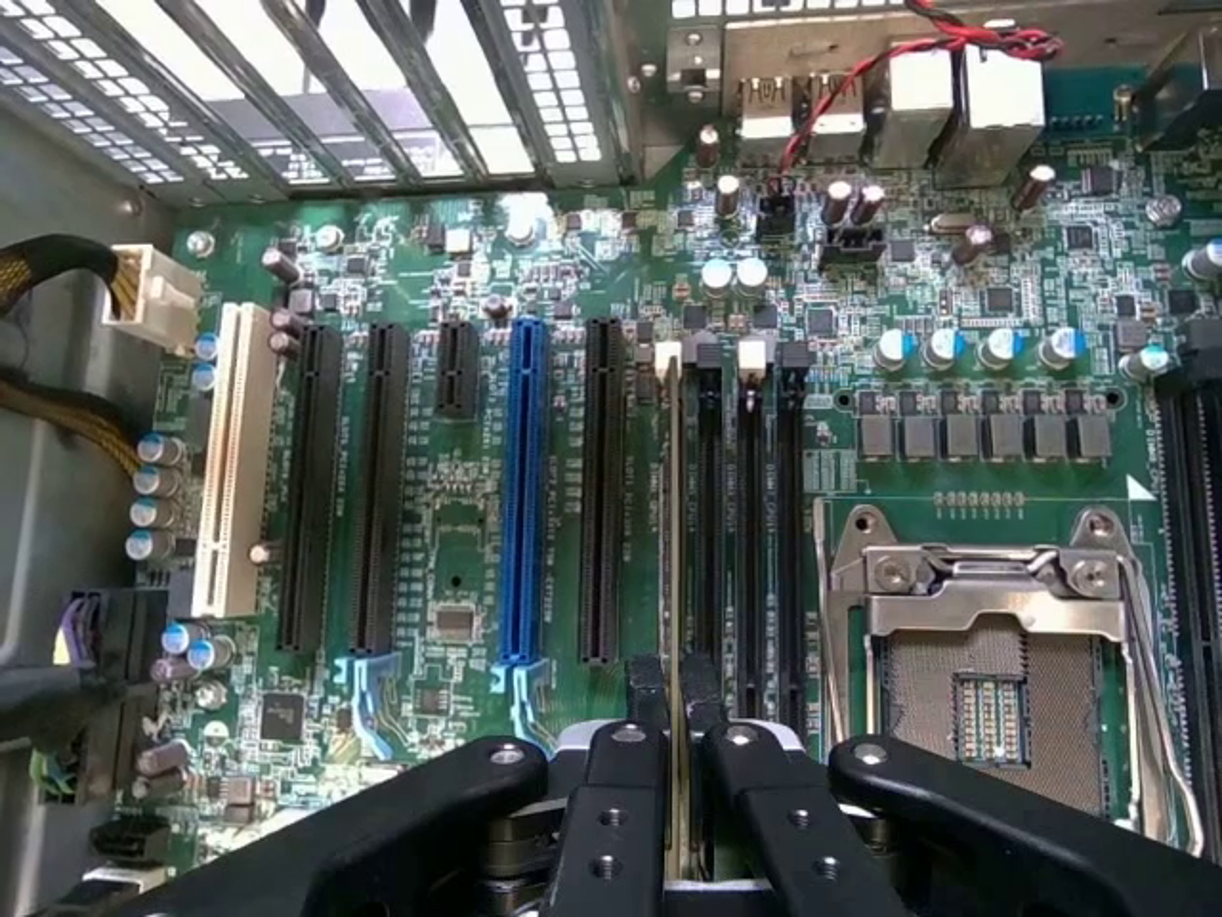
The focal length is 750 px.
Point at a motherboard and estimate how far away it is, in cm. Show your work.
Position in the image: (499, 447)
Endpoints: (142, 505), (1165, 479)
Span in the image = √((1165 − 142)² + (505 − 479)²) = 1023 px
Physical span ≈ 26.9 cm
Distance from the camera = focal length × physical span / span in the image = 750 × 26.9 / 1023 = 19.7 cm
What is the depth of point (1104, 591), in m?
0.18
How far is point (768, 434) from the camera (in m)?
0.20
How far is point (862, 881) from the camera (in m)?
0.07
